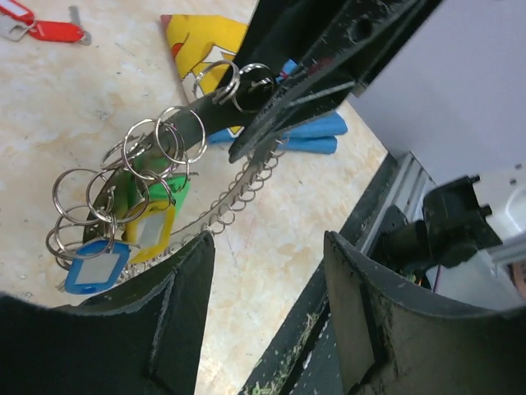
(1) I need to line up with the bare silver key seen at x=74, y=12. How far sideways (centimetres)?
Solution: 20.8 to the left
(2) What is the lateral distance, with direction, from the gripper tips to the blue tag (centimetres)?
Solution: 8.0 to the left
(3) find the forward offset of the bare silver key seen at x=74, y=12 from the fingertips along the tool axis
Answer in centimetres.
Solution: 28.3
